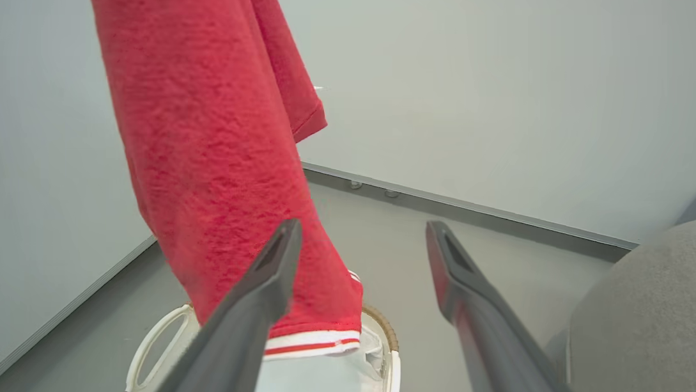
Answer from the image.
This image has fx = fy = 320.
The distance between the lens and the basket @ column 390, row 370 is 35.7 centimetres.
For pixel column 321, row 9 versus pixel column 688, row 329, closer to the camera is pixel column 688, row 329.
The estimated distance from the basket @ column 390, row 370 to pixel column 684, row 7 is 59.1 centimetres.
In terms of distance to the camera, between pixel column 24, row 381 and pixel column 684, row 7 the larger belongs to pixel column 24, row 381.
Between pixel column 339, row 221 and pixel column 544, row 93, the greater distance from the camera belongs to pixel column 339, row 221.
Pixel column 604, row 240 sits 60.4 centimetres from the camera.
The actual distance between pixel column 688, row 329 and pixel column 339, row 221 is close to 60.8 centimetres.
